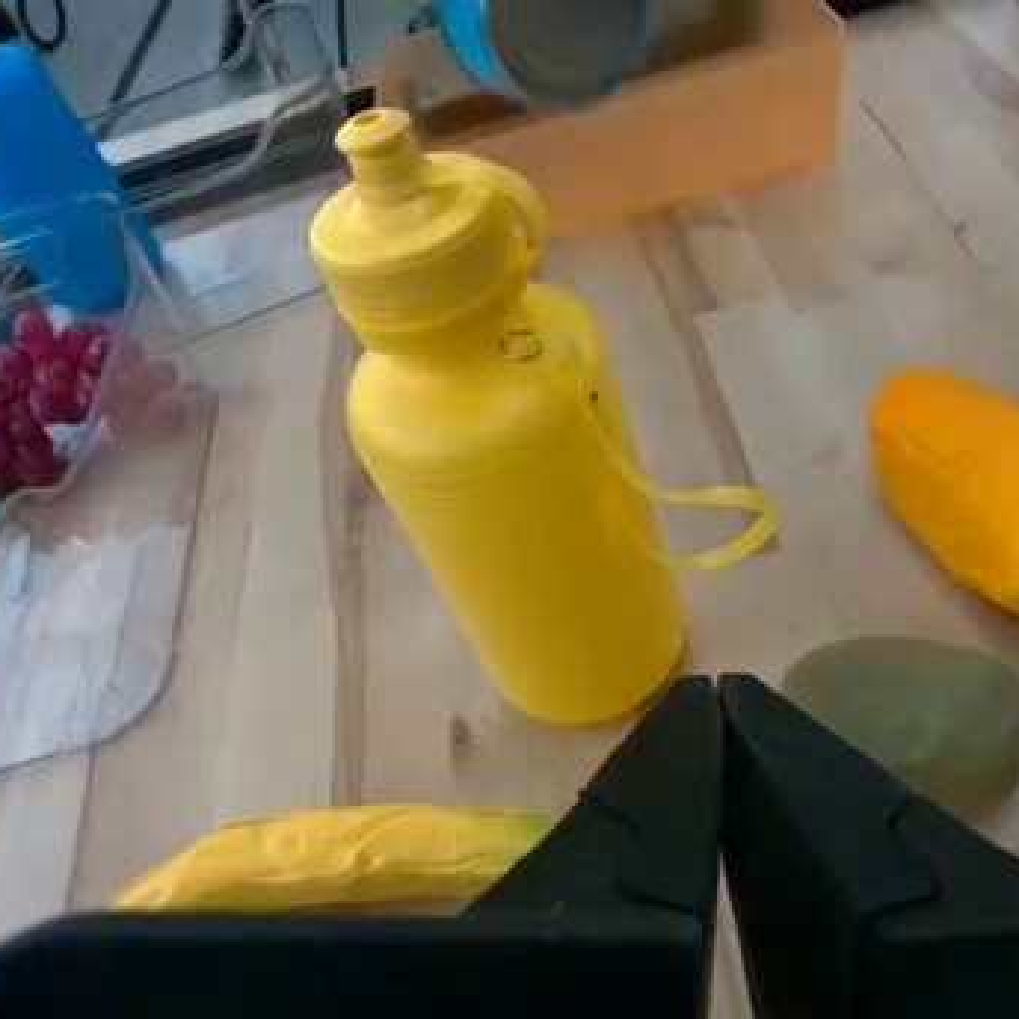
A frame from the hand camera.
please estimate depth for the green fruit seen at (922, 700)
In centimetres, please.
25.8
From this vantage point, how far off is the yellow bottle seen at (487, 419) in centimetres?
23.0
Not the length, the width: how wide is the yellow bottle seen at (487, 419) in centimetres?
6.7
